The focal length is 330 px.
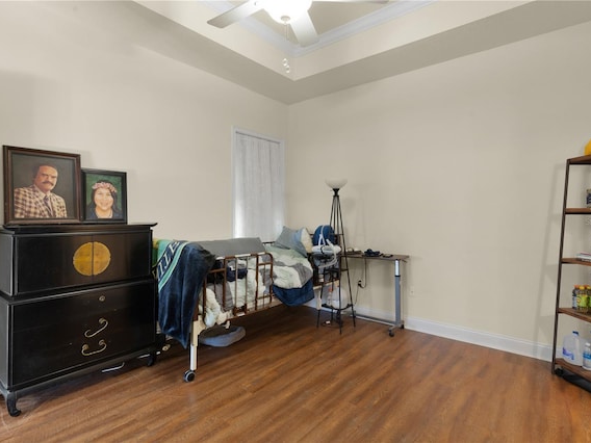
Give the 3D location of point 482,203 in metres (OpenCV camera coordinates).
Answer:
(1.72, -0.17, 3.08)

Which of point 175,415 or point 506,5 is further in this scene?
point 506,5

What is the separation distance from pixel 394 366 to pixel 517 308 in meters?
1.26

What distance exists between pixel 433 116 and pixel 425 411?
2643 mm

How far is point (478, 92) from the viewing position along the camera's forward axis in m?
3.10

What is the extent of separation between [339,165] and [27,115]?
298 centimetres

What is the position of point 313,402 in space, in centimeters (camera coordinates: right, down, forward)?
(11, 114, 207)

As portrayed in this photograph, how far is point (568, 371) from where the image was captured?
2.47 metres

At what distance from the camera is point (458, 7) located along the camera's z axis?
2.67 metres

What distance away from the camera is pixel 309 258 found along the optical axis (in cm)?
357

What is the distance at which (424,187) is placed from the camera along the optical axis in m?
3.41

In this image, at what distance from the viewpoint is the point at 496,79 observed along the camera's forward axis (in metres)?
3.00

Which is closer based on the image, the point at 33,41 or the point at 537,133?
the point at 33,41

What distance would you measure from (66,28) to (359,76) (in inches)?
106

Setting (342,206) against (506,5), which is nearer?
(506,5)

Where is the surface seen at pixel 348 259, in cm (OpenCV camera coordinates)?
(63, 46, 398)

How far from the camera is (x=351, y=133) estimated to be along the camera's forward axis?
12.9 feet

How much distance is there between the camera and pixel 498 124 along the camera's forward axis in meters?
2.99

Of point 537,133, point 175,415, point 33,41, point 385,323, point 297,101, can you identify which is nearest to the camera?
point 175,415

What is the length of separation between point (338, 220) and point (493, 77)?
2063mm

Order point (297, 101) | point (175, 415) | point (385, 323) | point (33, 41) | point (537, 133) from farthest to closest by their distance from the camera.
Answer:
point (297, 101), point (385, 323), point (537, 133), point (33, 41), point (175, 415)

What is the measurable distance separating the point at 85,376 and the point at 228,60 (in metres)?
2.96

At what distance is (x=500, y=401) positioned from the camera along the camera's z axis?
6.96 feet
